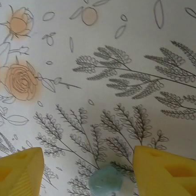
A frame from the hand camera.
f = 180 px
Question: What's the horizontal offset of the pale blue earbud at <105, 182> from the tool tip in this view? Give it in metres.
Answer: 0.010 metres right.

